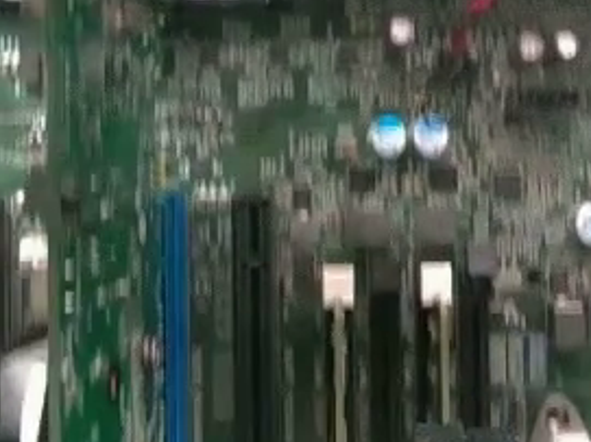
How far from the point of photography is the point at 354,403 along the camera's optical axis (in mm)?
198

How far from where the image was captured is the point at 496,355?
0.649 feet

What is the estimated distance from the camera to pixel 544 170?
0.195 meters

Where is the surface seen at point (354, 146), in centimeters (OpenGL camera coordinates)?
(1.4, 1.7, -19.8)

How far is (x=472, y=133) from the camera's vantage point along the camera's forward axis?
19.6 centimetres

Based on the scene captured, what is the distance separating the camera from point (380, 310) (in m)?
0.196

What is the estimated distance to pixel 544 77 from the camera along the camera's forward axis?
0.630 feet

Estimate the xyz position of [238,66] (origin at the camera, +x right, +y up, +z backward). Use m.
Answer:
(-0.013, 0.036, -0.200)

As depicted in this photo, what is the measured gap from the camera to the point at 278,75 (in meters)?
0.199

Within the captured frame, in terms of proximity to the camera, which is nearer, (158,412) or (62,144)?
(62,144)

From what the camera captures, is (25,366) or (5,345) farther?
(5,345)

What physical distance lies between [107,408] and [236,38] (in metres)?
0.088

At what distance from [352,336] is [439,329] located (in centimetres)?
2.0

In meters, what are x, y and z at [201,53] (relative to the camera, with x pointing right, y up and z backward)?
(-0.021, 0.039, -0.200)

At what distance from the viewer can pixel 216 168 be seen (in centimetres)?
20.1

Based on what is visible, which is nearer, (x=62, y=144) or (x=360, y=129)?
(x=62, y=144)

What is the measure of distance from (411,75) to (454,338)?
6.1 cm

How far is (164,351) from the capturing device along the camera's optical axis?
0.194m

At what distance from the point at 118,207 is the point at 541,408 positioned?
0.347 feet

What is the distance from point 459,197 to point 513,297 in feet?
0.086

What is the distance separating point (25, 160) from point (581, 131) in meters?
0.127
